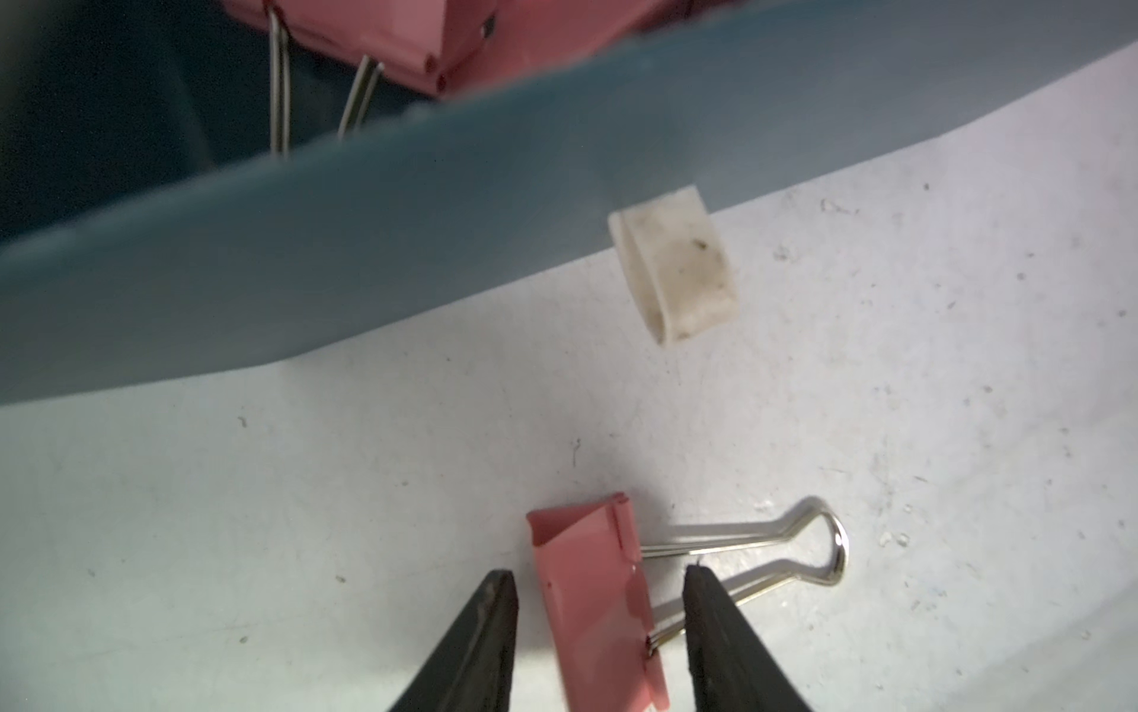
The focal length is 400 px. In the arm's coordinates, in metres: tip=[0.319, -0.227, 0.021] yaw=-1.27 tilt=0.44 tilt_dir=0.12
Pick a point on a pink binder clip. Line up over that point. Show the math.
Pink binder clip: pixel (591, 617)
Where the gripper would land: (588, 584)
Error right in the image ≈ 0.001 m
Error up in the image ≈ -0.007 m
Image right, in the arm's axes = (cos(yaw), sin(yaw)) = (cos(-1.27), sin(-1.27)) = (0.296, -0.955)
Image up, in the arm's axes = (-sin(yaw), cos(yaw)) = (0.955, 0.296)
Move = error right · image right + error up · image up = 0.001 · (0.296, -0.955) + (-0.007) · (0.955, 0.296) = (-0.006, -0.003) m
New position = tip + move = (0.319, -0.227) + (-0.006, -0.003) = (0.313, -0.230) m
Length of the move = √((-0.006)² + (-0.003)²) = 0.007 m
Lined up before moving (within 0.02 m)? 0.007 < 0.02, so yes
